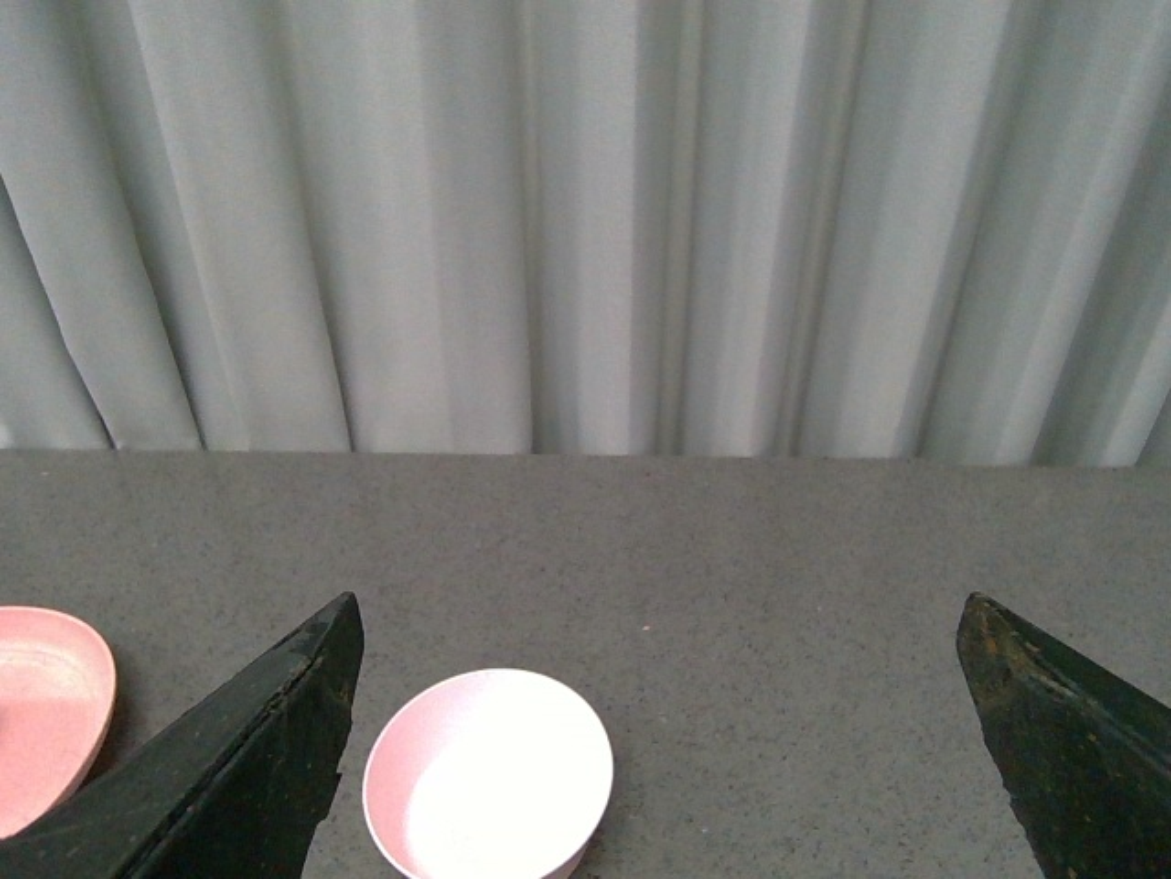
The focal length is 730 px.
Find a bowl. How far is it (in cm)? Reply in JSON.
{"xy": [489, 773], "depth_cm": 41.2}
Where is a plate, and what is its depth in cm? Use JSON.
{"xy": [55, 660], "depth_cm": 47.1}
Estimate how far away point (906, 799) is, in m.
0.396
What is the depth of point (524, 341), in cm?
65.4
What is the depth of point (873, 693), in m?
0.457
